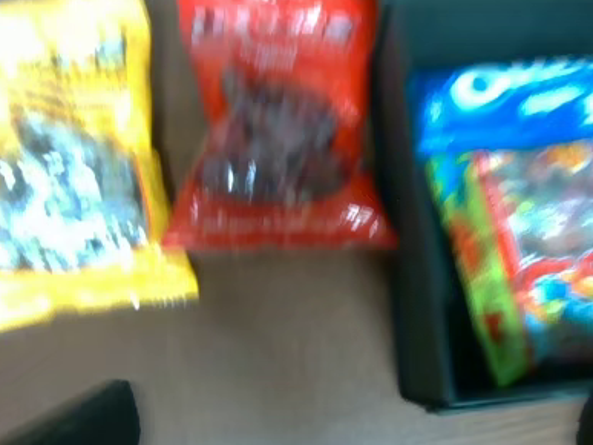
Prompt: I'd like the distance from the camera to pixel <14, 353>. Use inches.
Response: approx. 10.4 inches

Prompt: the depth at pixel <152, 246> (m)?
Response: approx. 0.249 meters

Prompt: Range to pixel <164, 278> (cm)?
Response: approx. 25.1 centimeters

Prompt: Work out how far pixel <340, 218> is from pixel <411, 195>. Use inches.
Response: approx. 1.7 inches

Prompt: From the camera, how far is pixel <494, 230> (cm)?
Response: approx. 24.5 centimeters

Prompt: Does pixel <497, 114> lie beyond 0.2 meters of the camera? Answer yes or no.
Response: yes

